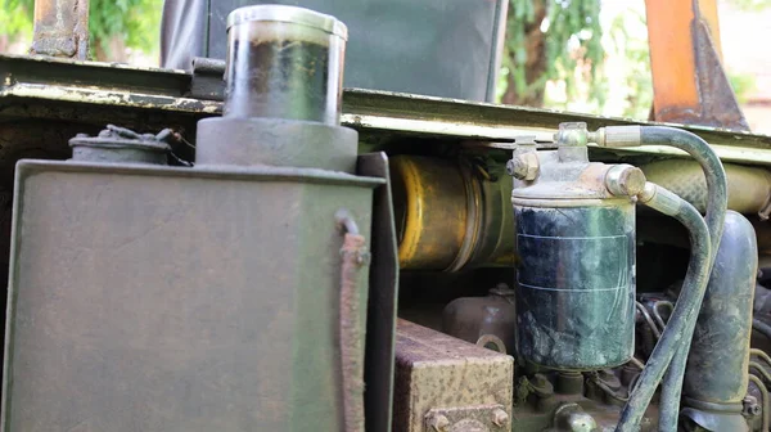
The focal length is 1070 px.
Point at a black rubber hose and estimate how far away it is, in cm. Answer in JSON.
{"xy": [724, 322], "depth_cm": 91.8}
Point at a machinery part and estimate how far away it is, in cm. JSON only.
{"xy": [573, 260], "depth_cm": 80.3}
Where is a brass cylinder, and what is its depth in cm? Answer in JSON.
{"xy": [450, 215], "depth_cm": 93.0}
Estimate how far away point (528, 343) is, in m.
0.83
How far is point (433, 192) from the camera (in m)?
0.92
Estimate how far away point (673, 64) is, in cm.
122.2
